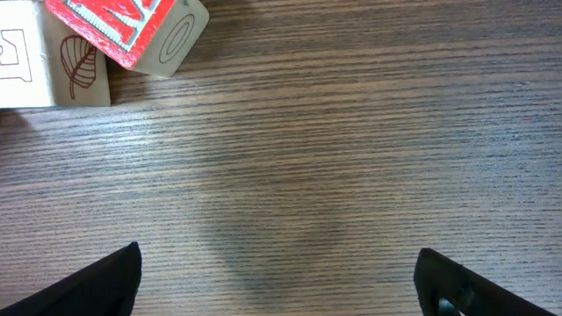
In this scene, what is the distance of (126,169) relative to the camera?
0.12 meters

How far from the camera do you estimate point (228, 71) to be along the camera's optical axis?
4.45 inches

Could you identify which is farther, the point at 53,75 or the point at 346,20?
the point at 346,20

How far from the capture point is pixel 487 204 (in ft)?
0.40

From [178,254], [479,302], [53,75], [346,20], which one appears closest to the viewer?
[479,302]

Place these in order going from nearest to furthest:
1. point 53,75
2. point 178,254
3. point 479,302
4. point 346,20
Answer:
1. point 479,302
2. point 53,75
3. point 346,20
4. point 178,254

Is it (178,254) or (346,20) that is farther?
(178,254)

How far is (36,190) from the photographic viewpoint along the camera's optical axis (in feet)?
0.41

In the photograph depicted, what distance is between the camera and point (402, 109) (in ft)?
0.38

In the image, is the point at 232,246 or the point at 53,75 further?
the point at 232,246

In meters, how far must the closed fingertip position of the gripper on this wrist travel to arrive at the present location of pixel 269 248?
0.03

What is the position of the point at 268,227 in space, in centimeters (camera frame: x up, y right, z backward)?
(-3.1, -0.4, -12.5)

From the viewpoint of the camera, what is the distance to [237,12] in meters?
0.11

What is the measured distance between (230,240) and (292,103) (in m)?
0.07

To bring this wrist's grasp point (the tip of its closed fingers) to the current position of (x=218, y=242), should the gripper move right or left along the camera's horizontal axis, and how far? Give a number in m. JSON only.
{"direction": "left", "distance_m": 0.027}

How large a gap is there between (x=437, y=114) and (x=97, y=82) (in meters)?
0.13

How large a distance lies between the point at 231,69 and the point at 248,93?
1.1cm

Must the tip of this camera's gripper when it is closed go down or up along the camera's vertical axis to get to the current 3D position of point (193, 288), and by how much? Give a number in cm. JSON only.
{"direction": "down", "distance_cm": 2.6}

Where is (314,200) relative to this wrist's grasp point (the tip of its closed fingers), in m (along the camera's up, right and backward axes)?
(0.016, 0.016, -0.028)

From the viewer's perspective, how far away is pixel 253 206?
12.3 centimetres

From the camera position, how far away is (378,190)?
12.1 cm

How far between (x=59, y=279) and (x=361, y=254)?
141mm

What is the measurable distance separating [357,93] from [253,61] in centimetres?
4.3

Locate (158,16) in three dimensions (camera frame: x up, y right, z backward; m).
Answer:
(0.040, -0.034, -0.081)

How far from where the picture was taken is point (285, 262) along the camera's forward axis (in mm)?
128

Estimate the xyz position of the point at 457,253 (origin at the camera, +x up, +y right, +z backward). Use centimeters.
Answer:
(-4.3, 8.0, -12.5)

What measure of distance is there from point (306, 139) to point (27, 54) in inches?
3.75
